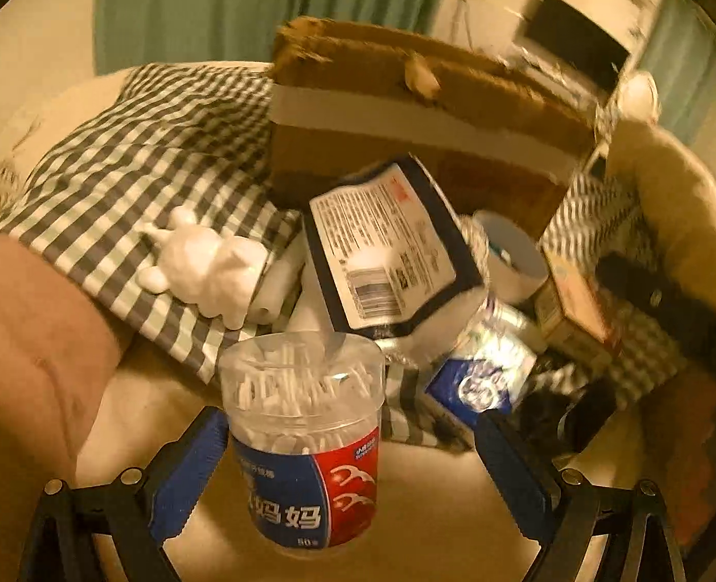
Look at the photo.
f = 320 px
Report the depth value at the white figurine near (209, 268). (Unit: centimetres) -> 15.1 centimetres
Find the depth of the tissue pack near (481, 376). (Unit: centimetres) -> 16.8 centimetres
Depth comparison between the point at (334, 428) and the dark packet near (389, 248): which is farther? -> the dark packet near (389, 248)
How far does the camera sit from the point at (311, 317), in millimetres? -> 175 millimetres
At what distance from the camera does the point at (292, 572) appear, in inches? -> 4.1 inches
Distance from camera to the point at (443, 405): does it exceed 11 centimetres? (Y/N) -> Y
